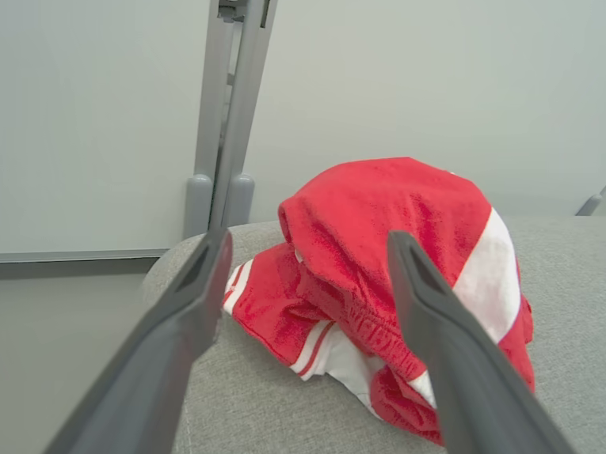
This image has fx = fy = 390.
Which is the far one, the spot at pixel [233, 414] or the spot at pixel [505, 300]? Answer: the spot at pixel [233, 414]
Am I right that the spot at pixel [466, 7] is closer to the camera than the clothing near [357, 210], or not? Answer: nope
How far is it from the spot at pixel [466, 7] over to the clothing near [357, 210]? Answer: 0.528 m
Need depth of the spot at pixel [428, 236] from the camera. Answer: 0.228 m
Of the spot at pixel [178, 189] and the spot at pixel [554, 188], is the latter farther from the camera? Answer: yep
